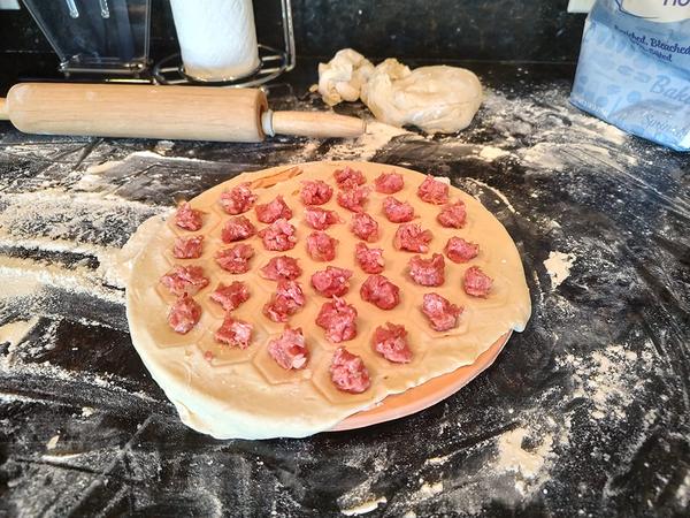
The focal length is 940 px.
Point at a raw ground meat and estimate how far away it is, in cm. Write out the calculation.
Pixel: (337, 320)
Opposite edges: (331, 299), (344, 341)
Span in pixels = √((344 - 331)² + (341 - 299)²) = 44 px
True span ≈ 3.0 cm
Distance from the camera = focal length × true span / span in pixels = 940 × 3.0 / 44 = 64.1 cm
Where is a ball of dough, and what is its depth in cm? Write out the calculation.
Pixel: (423, 96)
Opposite edges: (361, 90), (481, 101)
Span in pixels = √((481 - 361)² + (101 - 90)²) = 121 px
True span ≈ 11.7 cm
Distance from the camera = focal length × true span / span in pixels = 940 × 11.7 / 121 = 90.9 cm
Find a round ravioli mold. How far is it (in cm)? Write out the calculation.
Pixel: (309, 389)
Opposite edges: (133, 341), (523, 286)
Span in pixels = √((523 - 133)² + (341 - 286)²) = 394 px
True span ≈ 27.5 cm
Distance from the camera = focal length × true span / span in pixels = 940 × 27.5 / 394 = 65.6 cm
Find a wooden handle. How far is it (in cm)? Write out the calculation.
Pixel: (316, 124)
Opposite edges: (273, 121), (363, 127)
Span in pixels = √((363 - 273)² + (127 - 121)²) = 90 px
True span ≈ 8.6 cm
Distance from the camera = focal length × true span / span in pixels = 940 × 8.6 / 90 = 89.8 cm
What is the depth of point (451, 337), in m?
0.659
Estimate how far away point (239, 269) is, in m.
0.717
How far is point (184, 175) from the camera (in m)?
0.883
